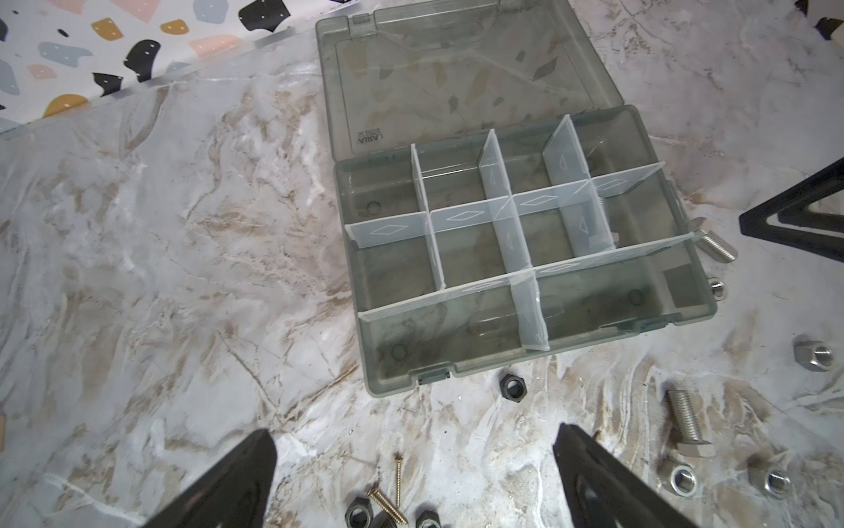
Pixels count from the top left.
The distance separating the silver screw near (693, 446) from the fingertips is 294 mm.
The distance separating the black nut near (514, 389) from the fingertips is 211 mm.
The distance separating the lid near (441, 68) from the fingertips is 386 mm.
